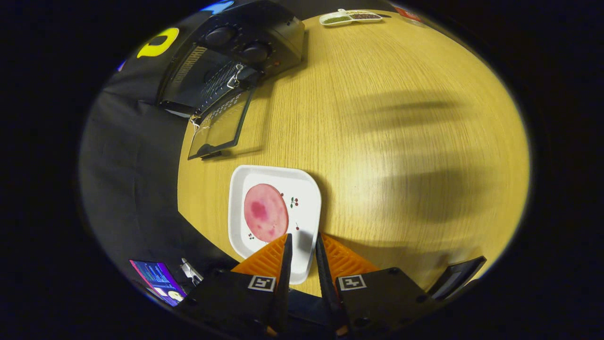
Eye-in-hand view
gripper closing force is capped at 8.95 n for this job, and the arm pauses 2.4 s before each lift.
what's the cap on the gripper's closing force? the closing force is capped at 8.95 n.
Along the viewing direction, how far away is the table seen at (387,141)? 14.1 cm
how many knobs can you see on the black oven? two knobs
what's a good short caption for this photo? gripper reaching toward a pink slice on a white tray
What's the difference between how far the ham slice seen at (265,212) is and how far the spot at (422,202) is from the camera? 7.5 cm
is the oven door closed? no, the oven door is hanging open.
